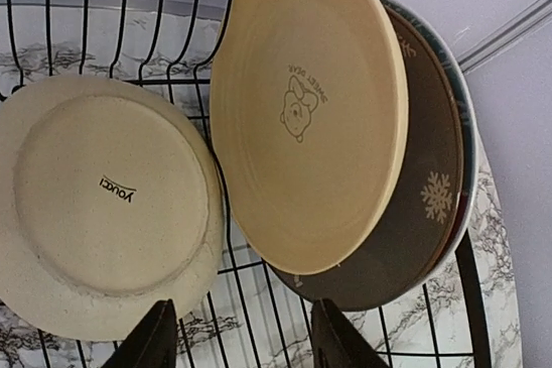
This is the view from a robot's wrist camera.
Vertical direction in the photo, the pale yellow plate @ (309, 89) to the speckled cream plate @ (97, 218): down.
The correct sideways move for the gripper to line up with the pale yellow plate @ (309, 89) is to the right.
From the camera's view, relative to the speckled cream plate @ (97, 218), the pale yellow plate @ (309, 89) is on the right.
